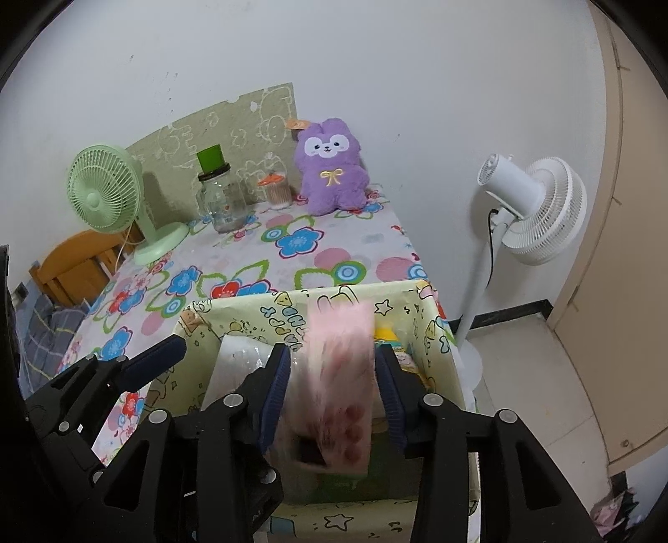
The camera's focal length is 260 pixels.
Distance of pixel (468, 358) from camera < 60 in? Return a boolean. Answer: true
From the camera, how far is the blurred pink wipes at (338, 376) in inches? A rough figure will do. Leave out the unit. Answer: 4
Say the depth of pixel (135, 306). Give it in inches. A rough figure will do. Leave out the unit. Answer: 15
Which is more close to camera, pixel (292, 187) or pixel (348, 253)? Answer: pixel (348, 253)
